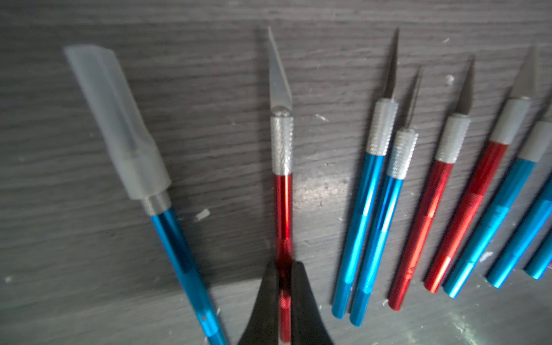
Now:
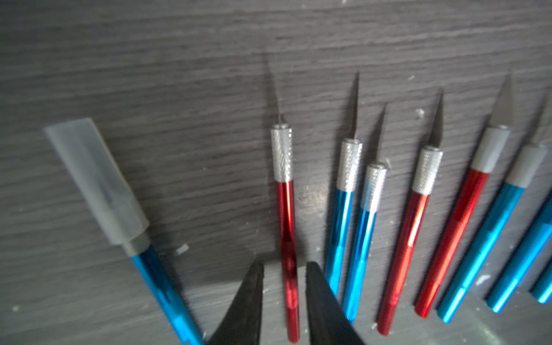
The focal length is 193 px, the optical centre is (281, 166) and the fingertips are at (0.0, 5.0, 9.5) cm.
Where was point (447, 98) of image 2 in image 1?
[476, 66]
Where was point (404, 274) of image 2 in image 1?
[421, 247]
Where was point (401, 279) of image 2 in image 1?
[417, 253]
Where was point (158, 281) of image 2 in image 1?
[177, 247]
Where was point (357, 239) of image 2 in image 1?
[380, 210]
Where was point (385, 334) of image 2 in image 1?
[396, 309]
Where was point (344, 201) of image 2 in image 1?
[374, 167]
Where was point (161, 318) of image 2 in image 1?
[174, 292]
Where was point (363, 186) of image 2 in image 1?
[391, 154]
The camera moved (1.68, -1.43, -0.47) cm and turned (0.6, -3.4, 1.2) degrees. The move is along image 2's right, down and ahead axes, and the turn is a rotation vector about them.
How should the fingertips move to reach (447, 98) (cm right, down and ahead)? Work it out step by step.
Same point in image 1: (476, 66)
Lens distortion: small
With the camera's turn undone = (476, 66) rotated by (-0.6, 3.4, -1.2) degrees = (497, 58)
Disparity in x = 497 - 447 = 50 px
Pixels from centre = 497 - 281 = 216 px
Depth = (focal length × move right - pixels from centre × move ahead) / disparity = (193 × 1.68 - 216 × (-0.47)) / 50 = (324.24 - (-101.52)) / 50 = 425.76 / 50 = 8.5 cm
Right of the camera ≈ 7.3 cm
Down from the camera ≈ -2.8 cm
From the fingertips = (right, down, depth) - fingertips = (7.3, -2.8, 8.5) - (0.0, 5.0, 9.5) = (7.3, -7.8, -1.0) cm
Would closing now pinch that exact spot? no
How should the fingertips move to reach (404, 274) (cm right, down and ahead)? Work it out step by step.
Same point in image 1: (421, 247)
Lens distortion: small
With the camera's turn undone = (421, 247) rotated by (-0.6, 3.4, -1.2) degrees = (442, 250)
Disparity in x = 442 - 404 = 38 px
Pixels from centre = 442 - 281 = 161 px
Depth = (focal length × move right - pixels from centre × move ahead) / disparity = (193 × 1.68 - 161 × (-0.47)) / 38 = (324.24 - (-75.67)) / 38 = 399.91 / 38 = 10.5 cm
Right of the camera ≈ 6.7 cm
Down from the camera ≈ 5.5 cm
From the fingertips = (right, down, depth) - fingertips = (6.7, 5.5, 10.5) - (0.0, 5.0, 9.5) = (6.7, 0.5, 1.0) cm
Would closing now pinch that exact spot? no
